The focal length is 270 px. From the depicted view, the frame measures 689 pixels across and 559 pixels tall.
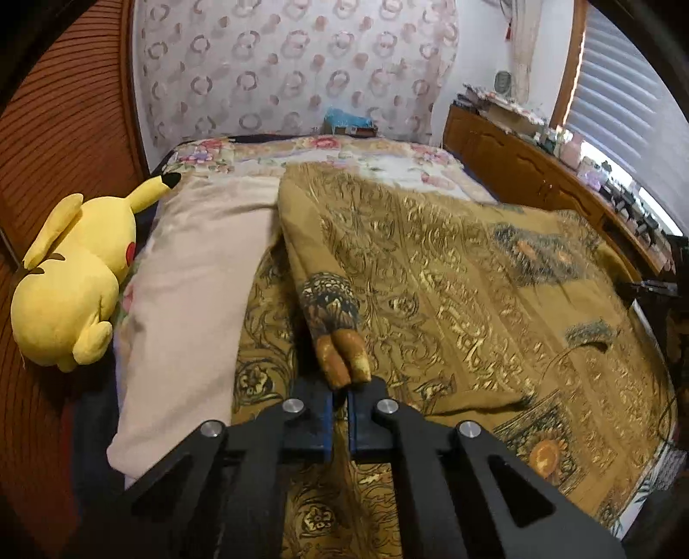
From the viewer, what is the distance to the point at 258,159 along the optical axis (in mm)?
952

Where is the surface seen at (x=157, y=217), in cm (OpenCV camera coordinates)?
(-49.6, -18.4, 57.4)

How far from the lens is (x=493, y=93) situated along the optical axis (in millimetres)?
1250

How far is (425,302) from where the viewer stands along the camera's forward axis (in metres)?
0.187

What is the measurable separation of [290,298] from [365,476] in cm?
10.2

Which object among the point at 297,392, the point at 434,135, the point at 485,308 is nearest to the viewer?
the point at 297,392

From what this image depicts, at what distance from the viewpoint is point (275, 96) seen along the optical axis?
139.9cm

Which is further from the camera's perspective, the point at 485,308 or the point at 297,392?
the point at 485,308

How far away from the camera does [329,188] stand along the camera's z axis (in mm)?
209

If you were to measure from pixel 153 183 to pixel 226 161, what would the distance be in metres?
0.550

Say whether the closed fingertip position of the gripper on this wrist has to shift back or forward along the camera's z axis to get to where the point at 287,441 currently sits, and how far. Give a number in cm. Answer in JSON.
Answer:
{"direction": "back", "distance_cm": 6.2}

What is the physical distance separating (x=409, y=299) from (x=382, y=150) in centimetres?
114.0

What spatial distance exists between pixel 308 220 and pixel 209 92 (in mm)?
1831

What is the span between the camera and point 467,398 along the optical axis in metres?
0.137

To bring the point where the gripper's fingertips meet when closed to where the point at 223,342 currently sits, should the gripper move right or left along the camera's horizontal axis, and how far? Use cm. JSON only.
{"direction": "left", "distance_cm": 6.4}

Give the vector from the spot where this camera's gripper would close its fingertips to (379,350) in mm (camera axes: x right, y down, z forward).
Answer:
(23, 3, 22)

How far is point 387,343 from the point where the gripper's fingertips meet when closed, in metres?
0.039

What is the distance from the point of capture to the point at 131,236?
0.386 metres

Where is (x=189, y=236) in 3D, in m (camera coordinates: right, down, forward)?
(-0.119, -0.039, 0.181)

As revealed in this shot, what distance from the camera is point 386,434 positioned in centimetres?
7.3

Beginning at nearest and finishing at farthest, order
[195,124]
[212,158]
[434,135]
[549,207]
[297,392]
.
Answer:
[297,392]
[212,158]
[549,207]
[195,124]
[434,135]

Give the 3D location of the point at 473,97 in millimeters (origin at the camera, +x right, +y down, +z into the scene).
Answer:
(974, -1390, 1407)

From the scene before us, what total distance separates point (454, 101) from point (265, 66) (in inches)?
57.71

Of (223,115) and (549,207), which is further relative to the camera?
(223,115)

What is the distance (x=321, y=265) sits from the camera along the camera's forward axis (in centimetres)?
13.0

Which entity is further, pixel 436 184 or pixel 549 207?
pixel 549 207

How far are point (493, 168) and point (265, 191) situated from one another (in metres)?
1.796
